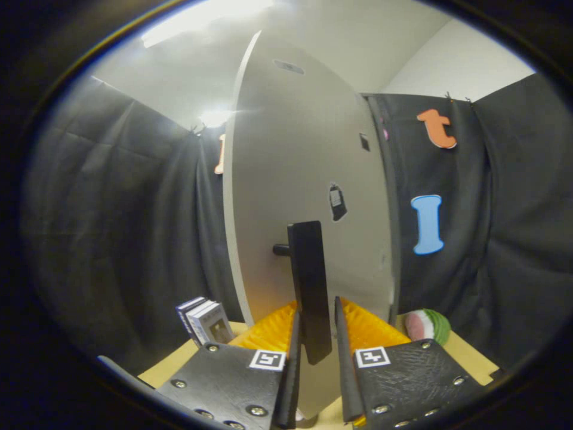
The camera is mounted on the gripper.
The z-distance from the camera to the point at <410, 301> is 786mm.
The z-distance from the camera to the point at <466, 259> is 659mm.
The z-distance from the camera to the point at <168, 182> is 909mm.
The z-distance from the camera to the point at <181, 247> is 933mm.
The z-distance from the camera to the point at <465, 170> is 642mm.
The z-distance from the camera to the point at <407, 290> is 796mm.
